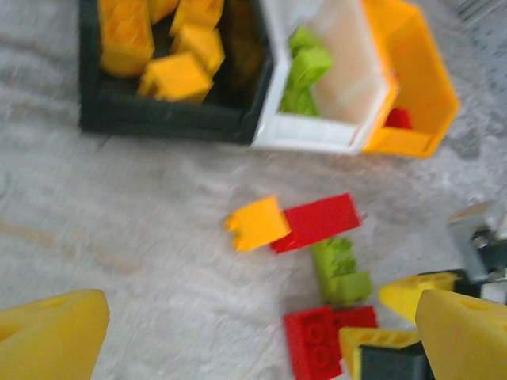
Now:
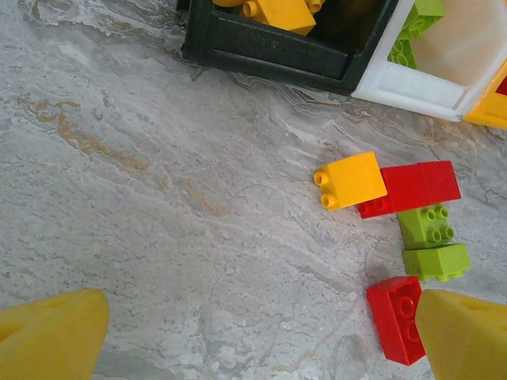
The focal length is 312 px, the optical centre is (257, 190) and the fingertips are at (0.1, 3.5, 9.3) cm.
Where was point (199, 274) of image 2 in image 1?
[113, 333]
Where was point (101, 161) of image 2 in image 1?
[4, 238]
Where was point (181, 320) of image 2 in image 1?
out of view
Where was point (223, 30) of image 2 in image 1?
[116, 108]
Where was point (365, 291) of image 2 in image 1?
[281, 323]
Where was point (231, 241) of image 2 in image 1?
[145, 296]
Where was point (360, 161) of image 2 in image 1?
[263, 205]
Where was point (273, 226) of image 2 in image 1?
[187, 275]
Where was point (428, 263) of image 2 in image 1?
[334, 290]
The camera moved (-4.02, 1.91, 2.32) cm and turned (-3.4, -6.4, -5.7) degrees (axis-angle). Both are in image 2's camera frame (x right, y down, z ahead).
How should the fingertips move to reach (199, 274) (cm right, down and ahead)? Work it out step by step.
Match in image 1: (113, 333)
Lens distortion: small
Without the rotation = (113, 333) rotated by (3.4, 6.4, 5.7) degrees = (145, 293)
Parallax in x = 145 - 199 = -54 px
Pixels from centre = 145 - 257 = -112 px
Depth = (focal length * move right - pixels from centre * move ahead) / parallax = (312 * (-4.02) - (-112) * 2.32) / (-54) = (-1254.24 - (-259.84)) / (-54) = -994.4 / (-54) = 18.4 cm
Right of the camera = (x - centre x) * depth / focal length = (199 - 257) * 18.4 / 312 = -3.4 cm
Down from the camera = (y - centre y) * depth / focal length = (274 - 190) * 18.4 / 312 = 5.0 cm
Offset = (right, down, depth) - fingertips = (-3.4, 5.0, 18.4) - (0.1, 3.5, 9.3) = (-3.5, 1.5, 9.1) cm
Would the fingertips close on that exact spot? no
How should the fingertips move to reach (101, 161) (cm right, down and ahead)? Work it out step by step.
Match in image 1: (4, 238)
Lens distortion: small
Without the rotation = (4, 238) rotated by (3.4, 6.4, 5.7) degrees = (56, 195)
Parallax in x = 56 - 101 = -45 px
Pixels from centre = 56 - 257 = -201 px
Depth = (focal length * move right - pixels from centre * move ahead) / parallax = (312 * (-4.02) - (-201) * 2.32) / (-45) = (-1254.24 - (-466.32)) / (-45) = -787.92 / (-45) = 17.5 cm
Right of the camera = (x - centre x) * depth / focal length = (101 - 257) * 17.5 / 312 = -8.8 cm
Down from the camera = (y - centre y) * depth / focal length = (161 - 190) * 17.5 / 312 = -1.6 cm
Offset = (right, down, depth) - fingertips = (-8.8, -1.6, 17.5) - (0.1, 3.5, 9.3) = (-8.9, -5.1, 8.2) cm
Would the fingertips close on that exact spot? no
